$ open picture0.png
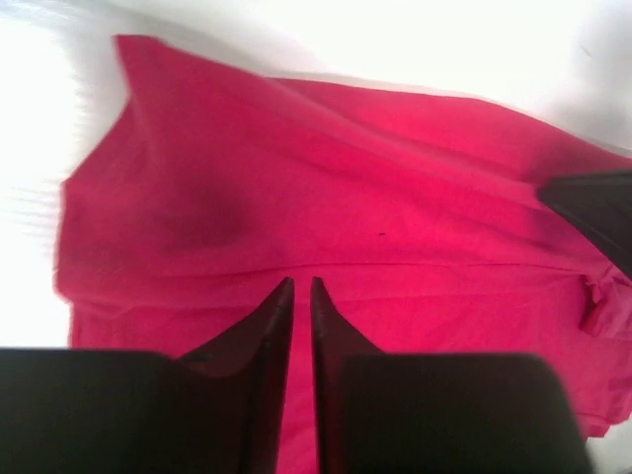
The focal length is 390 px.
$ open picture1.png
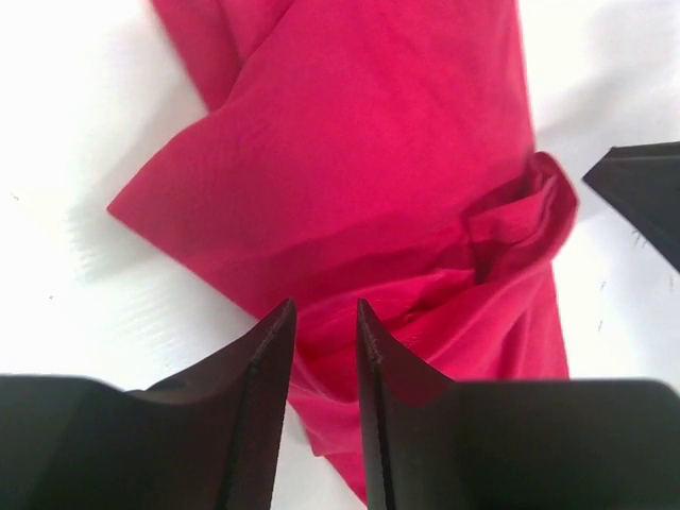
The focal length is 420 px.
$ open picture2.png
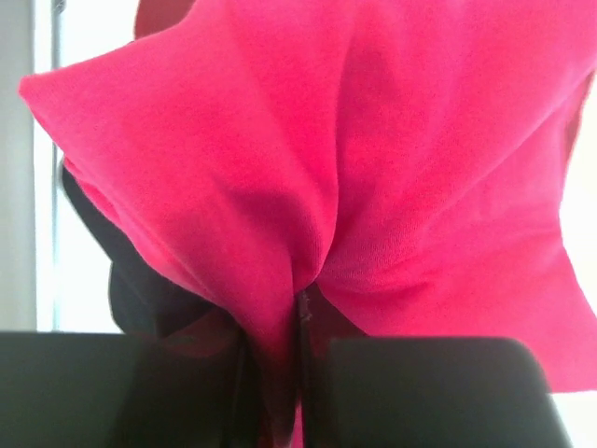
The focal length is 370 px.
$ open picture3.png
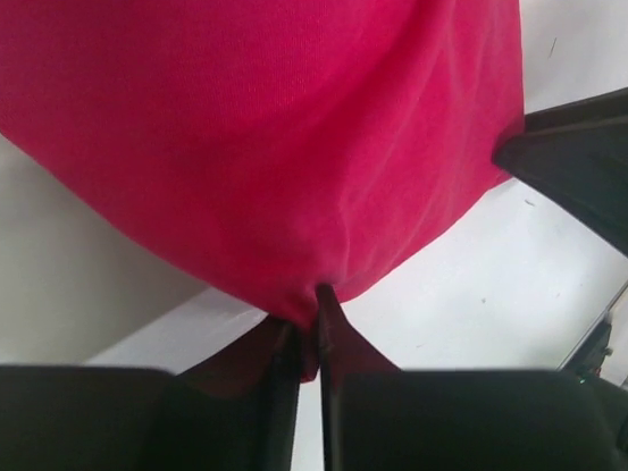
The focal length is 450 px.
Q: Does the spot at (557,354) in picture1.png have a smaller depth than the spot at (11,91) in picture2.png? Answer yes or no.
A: No
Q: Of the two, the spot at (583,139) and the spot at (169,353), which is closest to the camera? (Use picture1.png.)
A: The spot at (169,353)
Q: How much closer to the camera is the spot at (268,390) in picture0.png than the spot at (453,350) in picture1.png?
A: 11.6 cm
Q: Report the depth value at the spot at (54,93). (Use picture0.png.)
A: Roughly 13.8 cm
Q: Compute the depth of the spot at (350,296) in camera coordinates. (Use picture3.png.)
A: Roughly 16.6 cm
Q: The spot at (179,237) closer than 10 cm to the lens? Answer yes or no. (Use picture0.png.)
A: No
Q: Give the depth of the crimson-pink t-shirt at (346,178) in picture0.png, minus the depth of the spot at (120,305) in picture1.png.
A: 3.0 cm
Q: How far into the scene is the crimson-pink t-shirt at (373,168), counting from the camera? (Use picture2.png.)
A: Roughly 12.4 cm
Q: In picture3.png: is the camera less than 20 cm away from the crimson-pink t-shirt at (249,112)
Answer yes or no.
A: Yes
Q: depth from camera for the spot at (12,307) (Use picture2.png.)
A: Roughly 23.9 cm
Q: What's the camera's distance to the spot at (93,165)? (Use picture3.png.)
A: Roughly 10.8 cm
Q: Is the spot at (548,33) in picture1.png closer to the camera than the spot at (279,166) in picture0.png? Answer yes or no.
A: No
